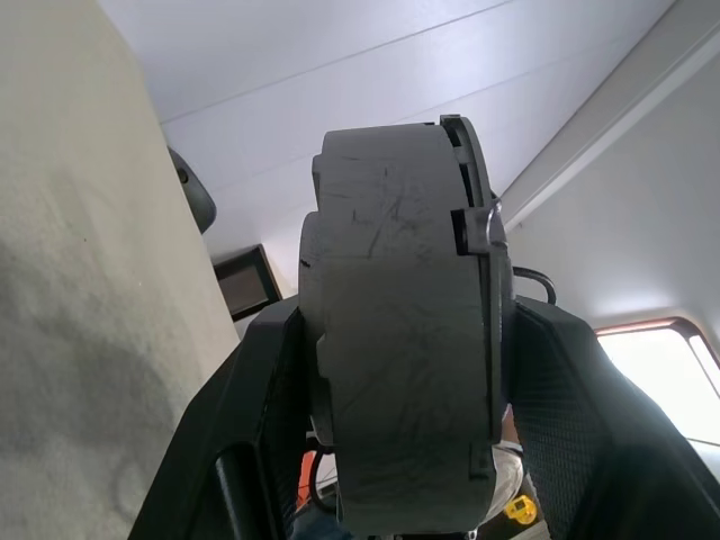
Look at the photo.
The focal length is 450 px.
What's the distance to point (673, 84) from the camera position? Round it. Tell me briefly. I'd say 132 cm.
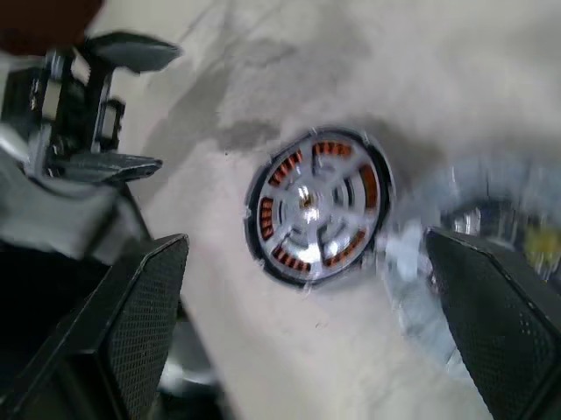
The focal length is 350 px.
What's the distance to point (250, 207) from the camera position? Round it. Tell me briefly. I'd say 22 cm.
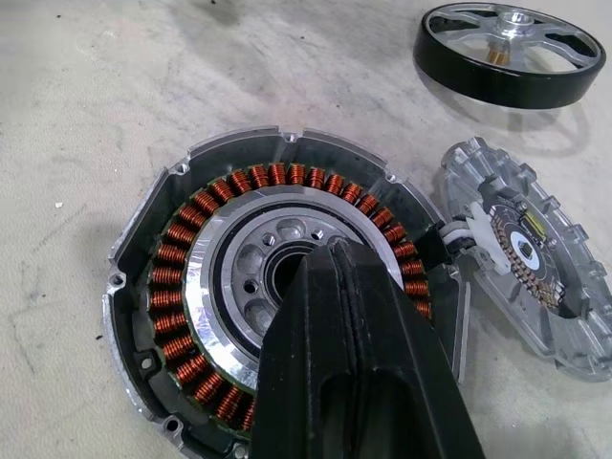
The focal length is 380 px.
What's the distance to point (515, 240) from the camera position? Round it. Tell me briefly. I'd say 13 cm.
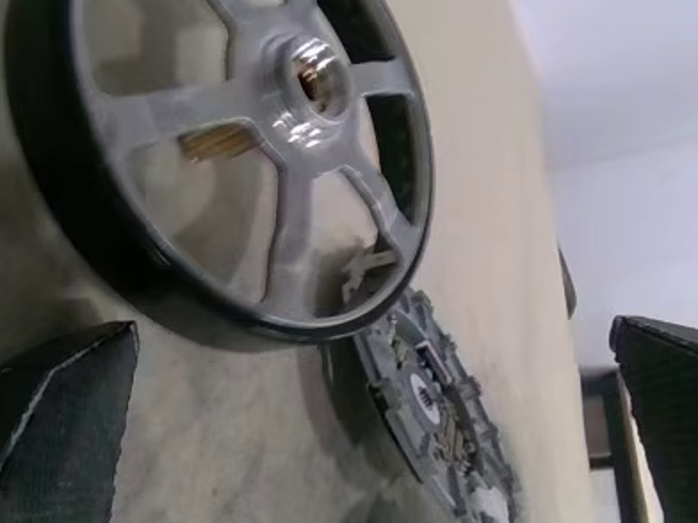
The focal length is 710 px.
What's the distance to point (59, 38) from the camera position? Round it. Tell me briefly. I'd say 9 cm.
